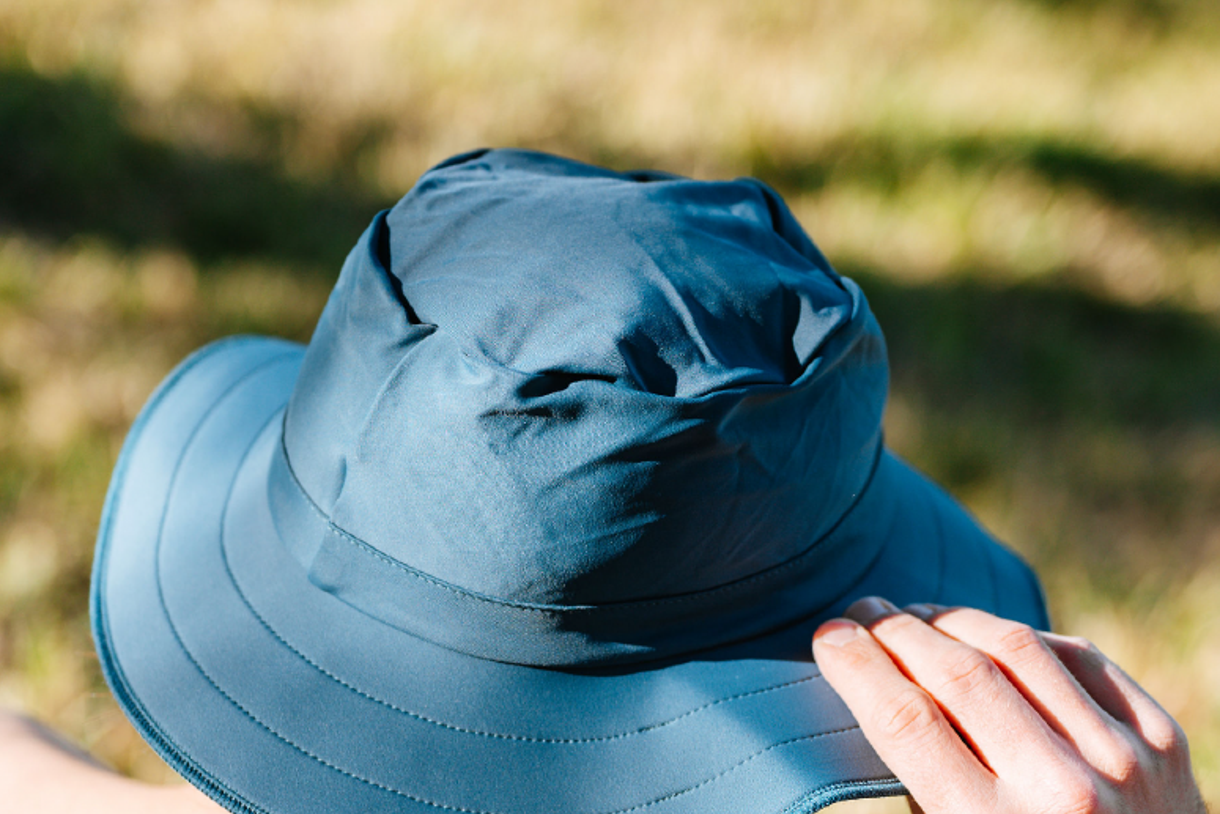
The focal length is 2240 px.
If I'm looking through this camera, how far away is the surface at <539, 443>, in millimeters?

Its depth is about 686 mm.

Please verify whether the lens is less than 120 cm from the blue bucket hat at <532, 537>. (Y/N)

Y

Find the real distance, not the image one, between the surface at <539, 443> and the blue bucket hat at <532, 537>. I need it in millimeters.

Close to 30 mm.

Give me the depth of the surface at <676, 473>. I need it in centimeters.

Close to 69.3 cm.

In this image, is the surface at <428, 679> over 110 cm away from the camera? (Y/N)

N

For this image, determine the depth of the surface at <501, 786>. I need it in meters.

Depth: 0.703 m.

